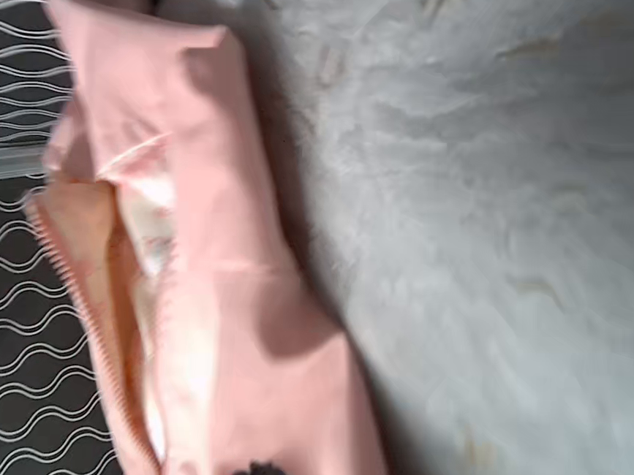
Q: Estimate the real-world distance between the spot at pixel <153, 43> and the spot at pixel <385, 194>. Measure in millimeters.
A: ~119 mm
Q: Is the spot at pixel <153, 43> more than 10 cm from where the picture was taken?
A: yes
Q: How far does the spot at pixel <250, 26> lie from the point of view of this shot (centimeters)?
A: ~19.6 cm
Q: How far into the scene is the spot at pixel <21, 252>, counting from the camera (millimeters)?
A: ~646 mm
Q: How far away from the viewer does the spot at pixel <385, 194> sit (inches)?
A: ~5.8 in
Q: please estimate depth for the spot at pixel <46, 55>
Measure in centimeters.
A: ~41.0 cm
